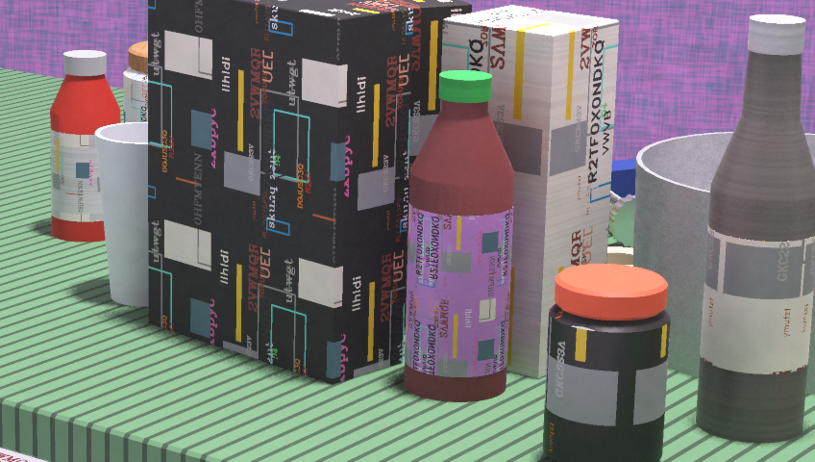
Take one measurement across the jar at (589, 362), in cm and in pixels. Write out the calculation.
Physical size: about 6.3 cm
Opposite edges: (547, 361), (667, 366)
Size in pixels = sqrt((667 - 547)^2 + (366 - 361)^2) = 120 px
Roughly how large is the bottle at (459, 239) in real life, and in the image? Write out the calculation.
Physical size: about 19.0 cm
Opposite edges: (453, 402), (466, 71)
Size in pixels = sqrt((466 - 453)^2 + (402 - 71)^2) = 331 px
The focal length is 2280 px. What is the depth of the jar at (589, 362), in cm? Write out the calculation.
Depth = focal length * physical size / size in pixels = 2280 * 6.3 / 120 = 119.7 cm
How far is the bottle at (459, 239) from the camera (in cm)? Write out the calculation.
Depth = focal length * physical size / size in pixels = 2280 * 19.0 / 331 = 130.9 cm
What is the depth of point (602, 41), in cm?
134.4
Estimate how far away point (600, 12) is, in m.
3.95
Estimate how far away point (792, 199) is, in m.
1.22
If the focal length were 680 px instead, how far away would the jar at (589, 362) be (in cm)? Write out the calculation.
Depth = focal length * physical size / size in pixels = 680 * 6.3 / 120 = 35.7 cm
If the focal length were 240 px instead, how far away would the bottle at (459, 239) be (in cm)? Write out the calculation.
Depth = focal length * physical size / size in pixels = 240 * 19.0 / 331 = 13.8 cm
